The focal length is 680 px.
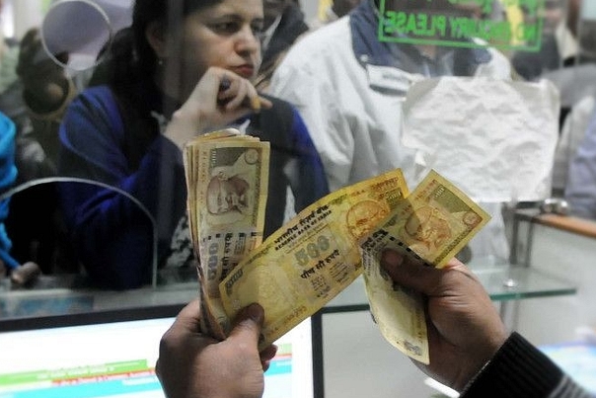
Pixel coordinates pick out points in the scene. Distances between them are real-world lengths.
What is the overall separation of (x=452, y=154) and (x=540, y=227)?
195mm

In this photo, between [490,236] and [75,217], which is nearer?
[75,217]

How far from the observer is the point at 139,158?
0.81 metres

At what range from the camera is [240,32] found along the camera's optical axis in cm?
83

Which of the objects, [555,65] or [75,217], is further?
[555,65]

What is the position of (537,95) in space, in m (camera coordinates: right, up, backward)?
(0.36, 0.16, -1.03)

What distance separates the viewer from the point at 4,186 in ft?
2.48

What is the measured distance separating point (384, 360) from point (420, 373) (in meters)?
0.06

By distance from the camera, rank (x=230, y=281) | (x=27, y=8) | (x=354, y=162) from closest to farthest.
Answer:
(x=230, y=281) → (x=27, y=8) → (x=354, y=162)

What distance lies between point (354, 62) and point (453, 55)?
0.16 metres

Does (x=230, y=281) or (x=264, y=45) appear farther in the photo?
(x=264, y=45)

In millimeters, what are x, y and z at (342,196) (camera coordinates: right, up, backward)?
(40, 3, -608)

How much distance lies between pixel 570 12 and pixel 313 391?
28.6 inches

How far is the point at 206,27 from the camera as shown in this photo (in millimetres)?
811

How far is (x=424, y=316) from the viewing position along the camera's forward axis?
0.66 metres

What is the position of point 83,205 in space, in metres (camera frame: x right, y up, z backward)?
(-0.25, -0.01, -0.79)

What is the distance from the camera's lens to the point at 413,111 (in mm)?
946

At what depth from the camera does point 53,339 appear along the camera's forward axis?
2.27 ft

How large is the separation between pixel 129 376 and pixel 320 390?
0.22 meters

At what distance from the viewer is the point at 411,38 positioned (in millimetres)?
927

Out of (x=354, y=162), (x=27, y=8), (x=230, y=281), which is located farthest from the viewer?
(x=354, y=162)

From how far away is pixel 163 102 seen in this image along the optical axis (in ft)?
2.64

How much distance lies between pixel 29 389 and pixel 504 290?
0.65 m
